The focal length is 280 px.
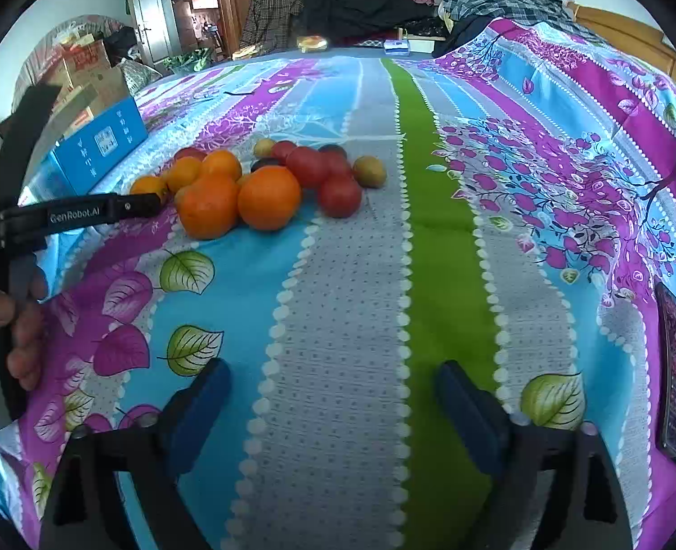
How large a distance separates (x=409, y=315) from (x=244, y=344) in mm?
79

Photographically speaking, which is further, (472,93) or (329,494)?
(472,93)

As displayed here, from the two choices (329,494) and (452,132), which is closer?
(329,494)

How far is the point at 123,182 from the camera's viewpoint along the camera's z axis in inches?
8.79

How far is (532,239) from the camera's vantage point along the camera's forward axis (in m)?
0.154

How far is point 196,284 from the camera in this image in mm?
147

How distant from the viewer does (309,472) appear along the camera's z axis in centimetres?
8.5

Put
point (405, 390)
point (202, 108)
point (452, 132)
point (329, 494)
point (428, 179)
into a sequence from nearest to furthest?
point (329, 494), point (405, 390), point (428, 179), point (452, 132), point (202, 108)

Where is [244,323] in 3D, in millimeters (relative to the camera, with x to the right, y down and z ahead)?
(-46, 24, 129)

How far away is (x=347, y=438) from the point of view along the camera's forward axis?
94 mm

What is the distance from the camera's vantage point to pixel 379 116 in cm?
28.7

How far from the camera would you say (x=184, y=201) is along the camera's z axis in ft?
0.511

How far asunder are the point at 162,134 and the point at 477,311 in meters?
0.446

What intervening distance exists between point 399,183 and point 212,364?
0.173 metres

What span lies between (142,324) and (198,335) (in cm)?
4.2

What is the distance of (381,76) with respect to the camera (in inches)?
17.12

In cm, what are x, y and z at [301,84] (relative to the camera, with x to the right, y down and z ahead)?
(-6.5, -34.4, 41.0)

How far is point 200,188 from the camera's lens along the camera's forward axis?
156 mm

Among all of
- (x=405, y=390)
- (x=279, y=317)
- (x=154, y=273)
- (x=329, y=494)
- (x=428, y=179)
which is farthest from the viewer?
(x=428, y=179)

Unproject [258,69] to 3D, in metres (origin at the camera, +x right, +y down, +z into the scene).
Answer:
(-0.207, -0.548, 0.562)

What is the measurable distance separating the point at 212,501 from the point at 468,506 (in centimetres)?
10.2

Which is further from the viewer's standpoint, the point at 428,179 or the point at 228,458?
the point at 428,179

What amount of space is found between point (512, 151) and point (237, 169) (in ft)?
0.925
